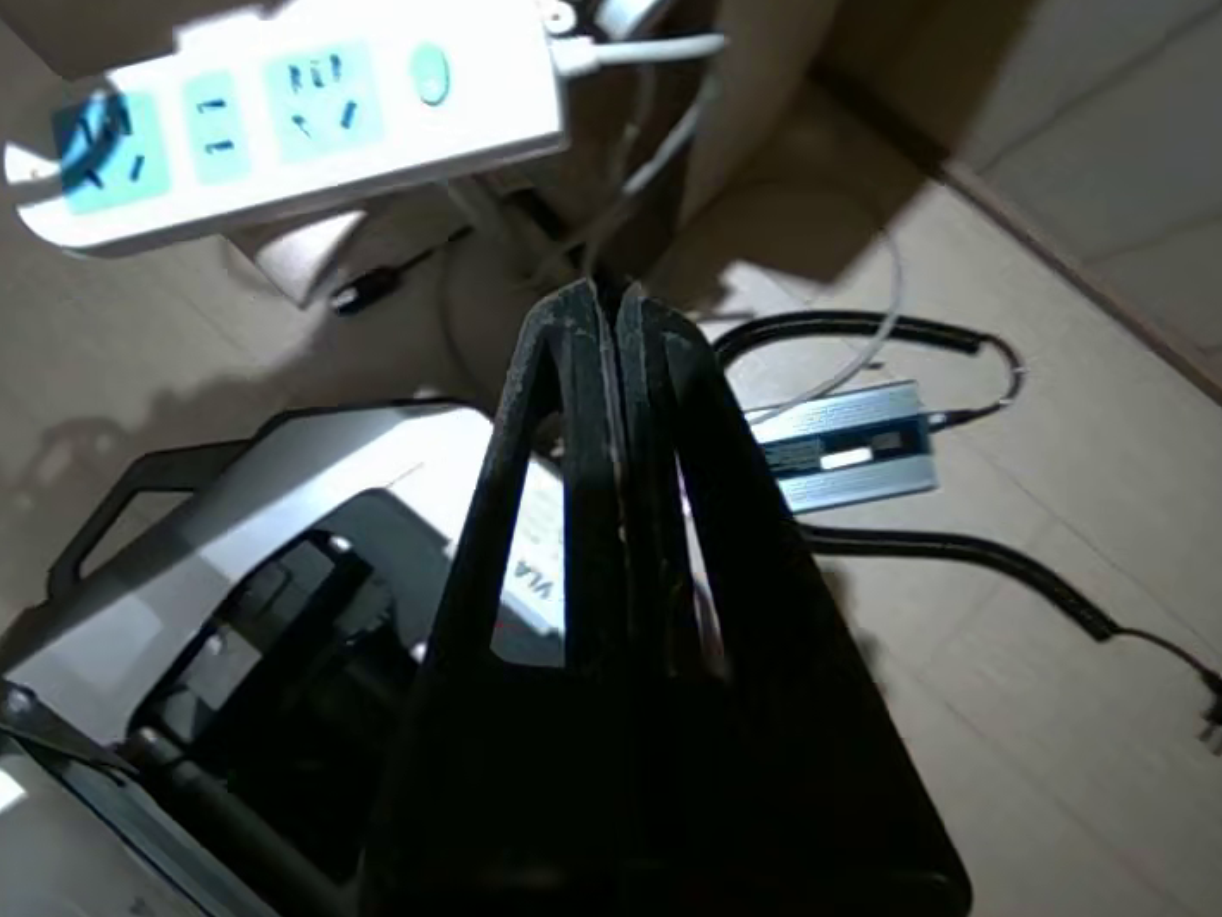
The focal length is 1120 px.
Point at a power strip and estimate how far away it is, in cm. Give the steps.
Pixel: (300, 121)
Edges: (8, 181), (551, 57)
Apparent size = √((551 − 8)² + (181 − 57)²) = 557 px
True size ≈ 16.2 cm
Depth = focal length × true size / apparent size = 1120 × 16.2 / 557 = 32.6 cm
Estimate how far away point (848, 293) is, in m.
1.07
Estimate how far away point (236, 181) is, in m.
0.32
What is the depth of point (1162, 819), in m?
1.02
